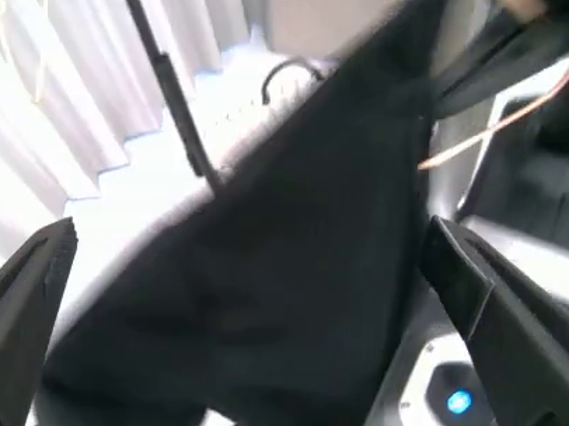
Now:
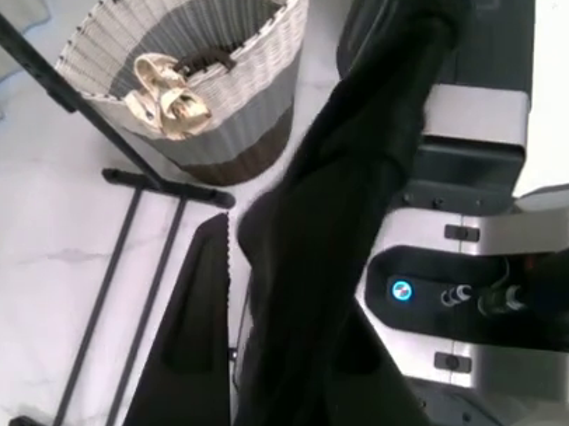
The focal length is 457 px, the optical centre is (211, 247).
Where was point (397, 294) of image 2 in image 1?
[452, 405]
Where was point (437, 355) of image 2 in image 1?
out of view
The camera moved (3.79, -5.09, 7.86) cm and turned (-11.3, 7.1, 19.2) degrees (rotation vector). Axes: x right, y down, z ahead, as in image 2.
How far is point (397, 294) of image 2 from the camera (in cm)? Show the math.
Match in image 1: (452, 405)
Lens distortion: small
Without the rotation = (452, 405) rotated by (11.3, -7.1, -19.2) degrees = (399, 235)
Shift in y = 235 − 294 = -59 px
Pixels from centre = 235 − 247 = -12 px
Depth = (focal length × move down − pixels from centre × move ahead) ÷ shift = (457 × (-5.09) − (-12) × 7.86) ÷ (-59) = (-2326.13 − (-94.32)) ÷ (-59) = -2231.81 ÷ (-59) = 37.8 cm
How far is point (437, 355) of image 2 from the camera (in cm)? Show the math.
Match in image 1: out of view, so can't triangulate
Estimated depth ≈ 34.5 cm
